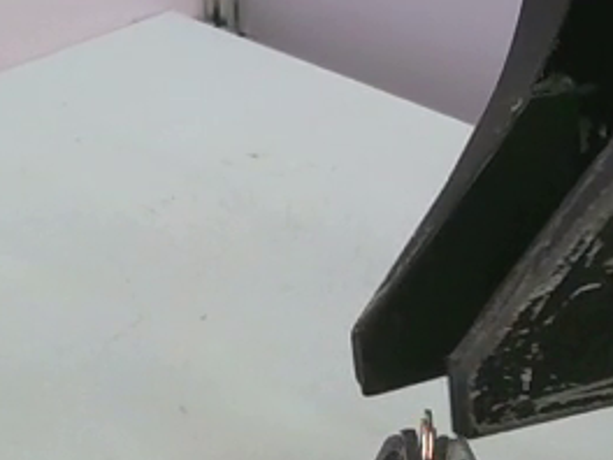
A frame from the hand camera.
**Question:** What is the distance between the camera and point (356, 256)?
**Answer:** 62.3 centimetres

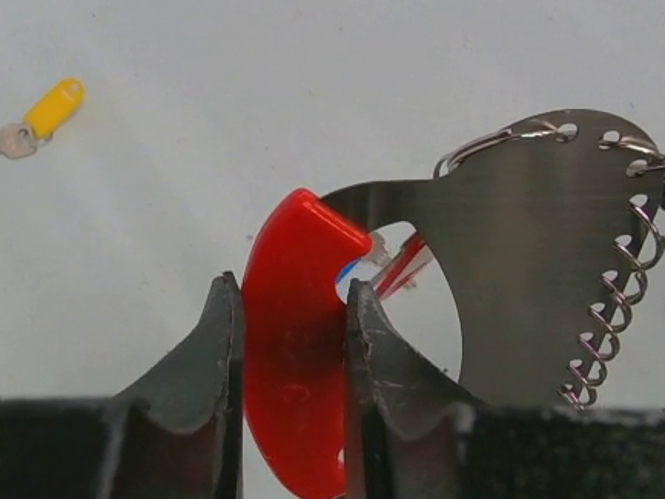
**Question:** What is the distance between the camera and point (584, 301)?
**Answer:** 13.6 centimetres

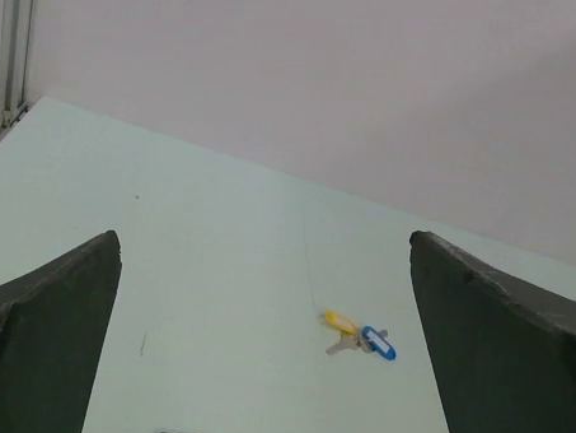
**Question:** What is the distance between the camera and point (82, 399)?
**Answer:** 12.1 centimetres

